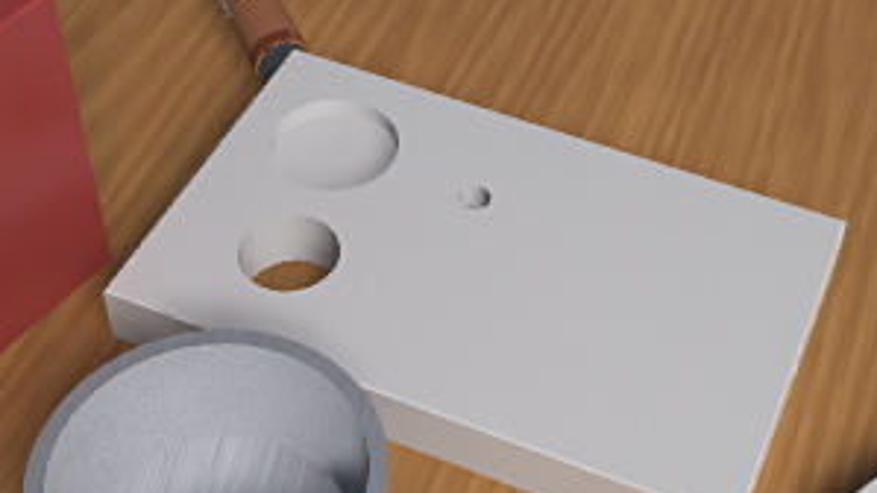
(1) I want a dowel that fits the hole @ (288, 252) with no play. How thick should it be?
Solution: 0.02 meters
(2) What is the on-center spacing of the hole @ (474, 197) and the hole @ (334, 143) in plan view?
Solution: 0.04 meters
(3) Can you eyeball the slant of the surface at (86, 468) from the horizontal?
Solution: 82°
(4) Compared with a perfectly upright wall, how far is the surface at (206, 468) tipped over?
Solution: 90°
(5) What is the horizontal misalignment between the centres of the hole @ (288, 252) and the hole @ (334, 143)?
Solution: 0.03 meters
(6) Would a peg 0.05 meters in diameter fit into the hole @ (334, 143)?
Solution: no
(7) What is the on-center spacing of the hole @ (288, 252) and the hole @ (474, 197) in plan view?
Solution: 0.04 meters
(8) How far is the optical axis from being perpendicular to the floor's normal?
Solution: 48°
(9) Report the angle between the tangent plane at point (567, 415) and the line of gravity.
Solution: 90°
